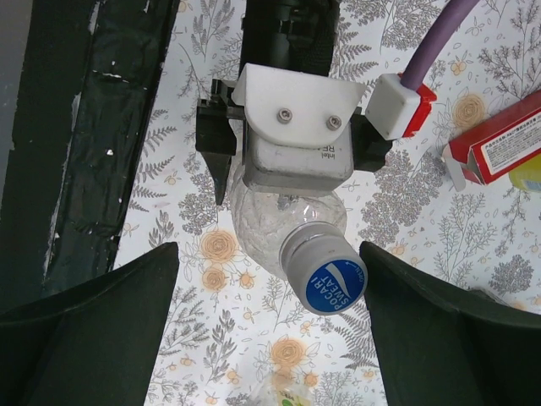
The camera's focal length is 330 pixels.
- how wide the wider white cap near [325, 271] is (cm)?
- 2.8 cm
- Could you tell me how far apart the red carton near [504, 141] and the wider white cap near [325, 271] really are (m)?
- 0.332 m
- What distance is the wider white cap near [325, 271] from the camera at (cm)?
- 12.5 cm
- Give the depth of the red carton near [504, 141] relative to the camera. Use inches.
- 13.7 in
